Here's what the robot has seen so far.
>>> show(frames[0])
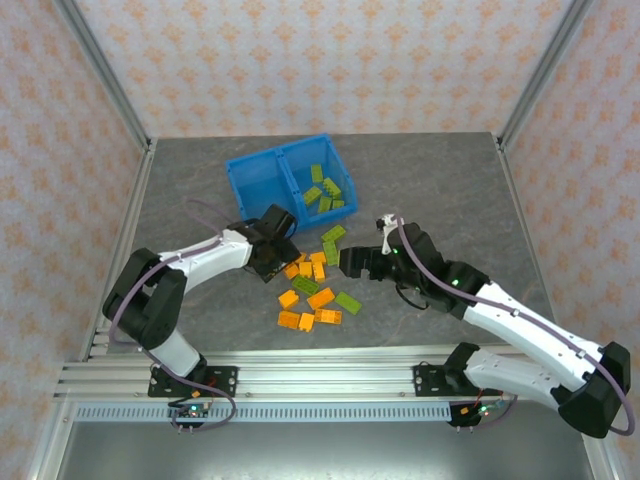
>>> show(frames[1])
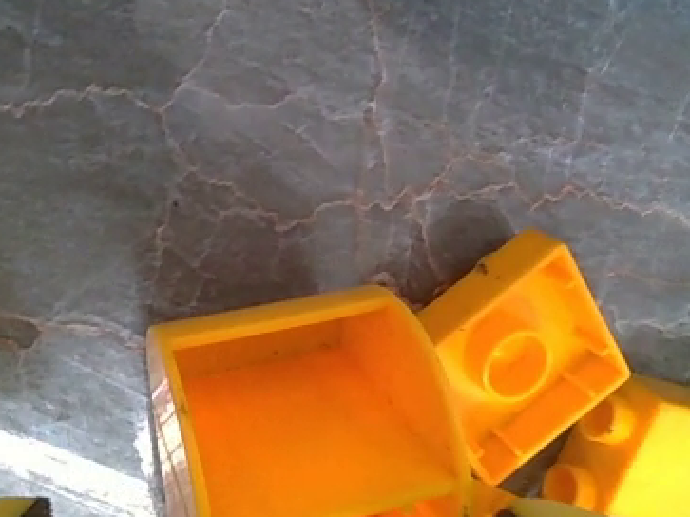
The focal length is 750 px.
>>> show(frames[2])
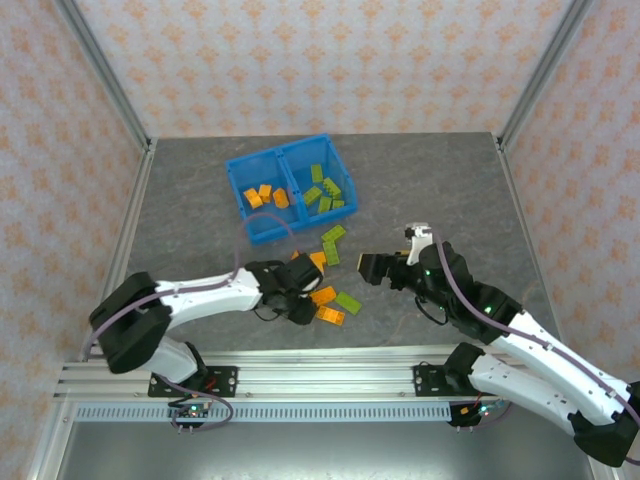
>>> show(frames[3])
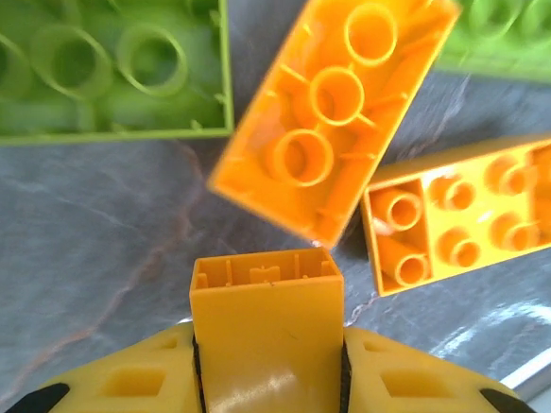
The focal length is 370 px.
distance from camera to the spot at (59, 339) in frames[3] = 10.7 centimeters
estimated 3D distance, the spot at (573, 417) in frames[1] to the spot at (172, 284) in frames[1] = 7.1 centimeters
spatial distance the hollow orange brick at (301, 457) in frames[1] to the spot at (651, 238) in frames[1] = 8.6 centimeters
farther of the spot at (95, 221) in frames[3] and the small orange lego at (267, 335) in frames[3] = the spot at (95, 221) in frames[3]
